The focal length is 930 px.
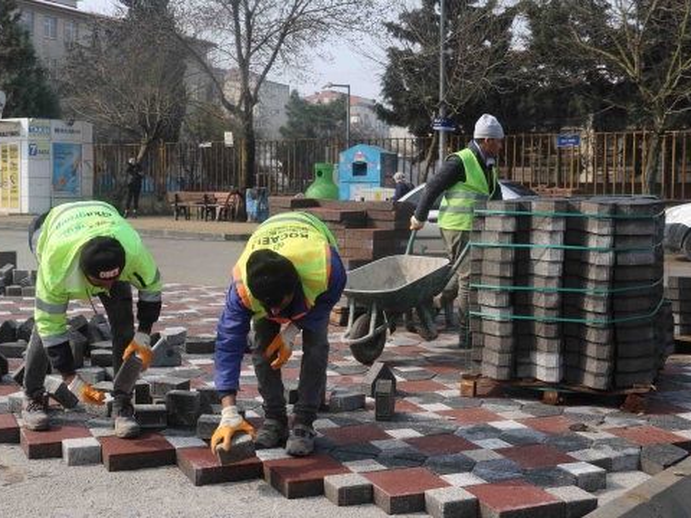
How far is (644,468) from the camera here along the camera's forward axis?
16.2 feet

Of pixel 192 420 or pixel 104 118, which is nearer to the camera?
pixel 192 420

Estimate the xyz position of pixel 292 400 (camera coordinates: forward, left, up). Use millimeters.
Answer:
(5746, 324, -874)

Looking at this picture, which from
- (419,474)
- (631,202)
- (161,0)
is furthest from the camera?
(161,0)

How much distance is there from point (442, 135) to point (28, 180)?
41.1 ft

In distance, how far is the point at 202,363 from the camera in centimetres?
716

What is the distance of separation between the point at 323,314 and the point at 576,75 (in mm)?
23149

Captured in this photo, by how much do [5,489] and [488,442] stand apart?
255 centimetres

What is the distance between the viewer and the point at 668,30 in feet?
73.2

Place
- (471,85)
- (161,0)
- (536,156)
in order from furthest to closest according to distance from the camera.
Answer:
(161,0) → (471,85) → (536,156)

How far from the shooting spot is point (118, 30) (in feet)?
128

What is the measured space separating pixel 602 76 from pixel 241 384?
2562 cm

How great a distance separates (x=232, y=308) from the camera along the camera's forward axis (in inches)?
180

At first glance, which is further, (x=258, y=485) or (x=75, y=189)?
(x=75, y=189)

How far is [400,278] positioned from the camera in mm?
7847

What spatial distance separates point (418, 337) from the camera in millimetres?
8617

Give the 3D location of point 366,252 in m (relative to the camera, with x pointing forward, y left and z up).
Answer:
(9.62, -0.21, 0.07)

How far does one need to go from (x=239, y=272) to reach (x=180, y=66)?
103ft

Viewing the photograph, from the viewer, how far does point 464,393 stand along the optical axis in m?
6.28

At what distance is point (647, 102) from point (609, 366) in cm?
1700

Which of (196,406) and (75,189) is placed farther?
(75,189)

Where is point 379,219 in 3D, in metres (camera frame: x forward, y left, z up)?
(9.99, -0.36, 0.42)

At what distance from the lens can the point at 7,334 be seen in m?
7.08
